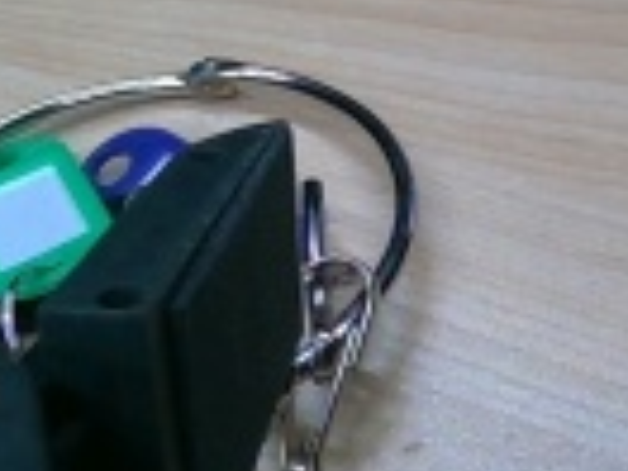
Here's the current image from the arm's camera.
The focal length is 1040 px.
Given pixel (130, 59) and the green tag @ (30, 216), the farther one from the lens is pixel (130, 59).
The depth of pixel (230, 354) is 8.5 cm.
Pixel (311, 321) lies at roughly 15.1 cm from the camera.
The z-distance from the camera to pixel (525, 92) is 18.9 cm.
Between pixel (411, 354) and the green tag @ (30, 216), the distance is 6.5 cm.
